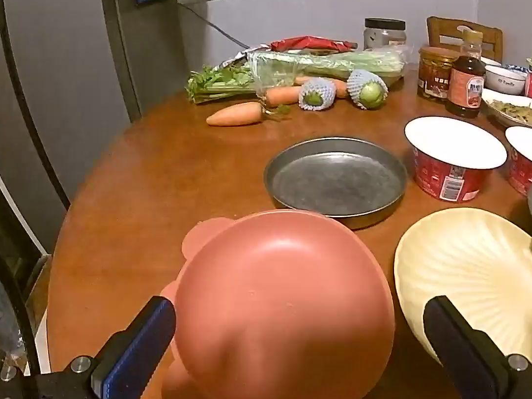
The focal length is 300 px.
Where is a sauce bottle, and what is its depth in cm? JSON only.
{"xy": [467, 77], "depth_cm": 39.8}
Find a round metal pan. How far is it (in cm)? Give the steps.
Location: (352, 182)
Endpoints: (273, 158), (401, 198)
Size in the image = sqrt((401 - 273)^2 + (198 - 158)^2) = 134 px
Real size: about 13.8 cm
Depth = focal length * real size / size in the image = 300 * 13.8 / 134 = 30.9 cm
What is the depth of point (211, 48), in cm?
127.6
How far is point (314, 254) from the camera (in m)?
0.219
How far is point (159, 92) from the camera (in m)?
1.030
